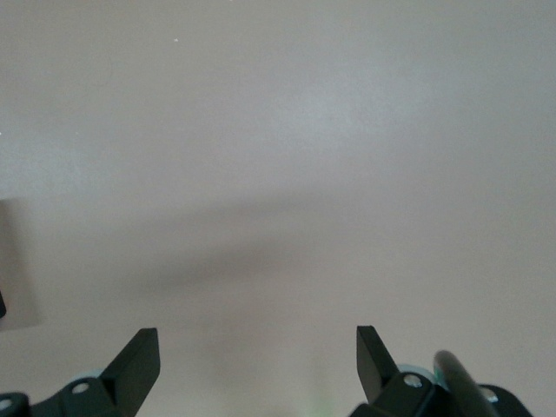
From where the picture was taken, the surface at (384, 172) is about 59 cm away.
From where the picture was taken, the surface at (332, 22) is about 55 cm away.
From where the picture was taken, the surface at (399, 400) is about 10 cm away.
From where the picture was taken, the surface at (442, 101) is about 57 cm away.
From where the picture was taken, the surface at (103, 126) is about 59 cm away.
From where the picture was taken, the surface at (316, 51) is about 56 cm away.
